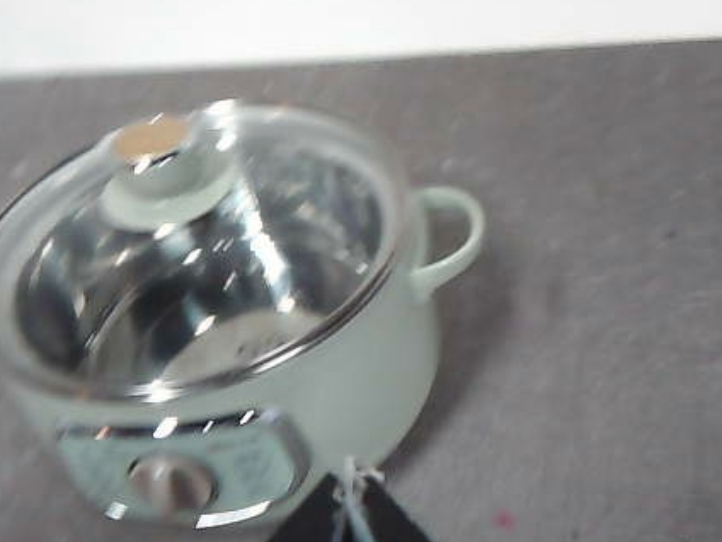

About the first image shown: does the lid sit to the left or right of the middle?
Left

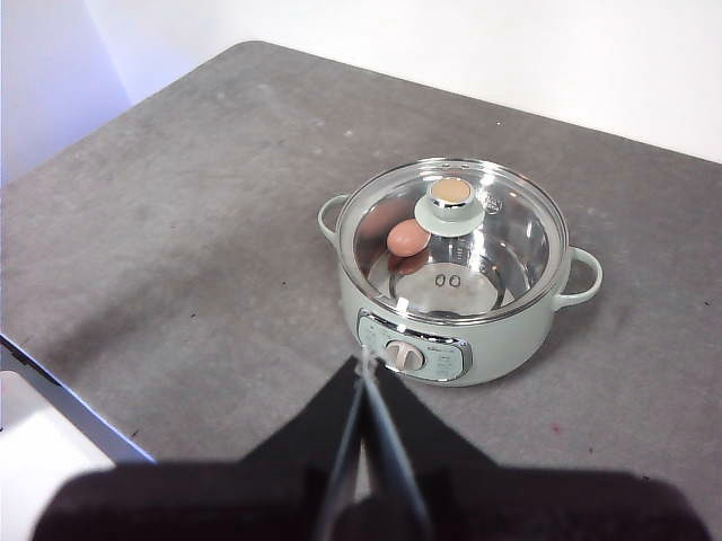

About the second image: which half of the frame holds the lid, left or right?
Right

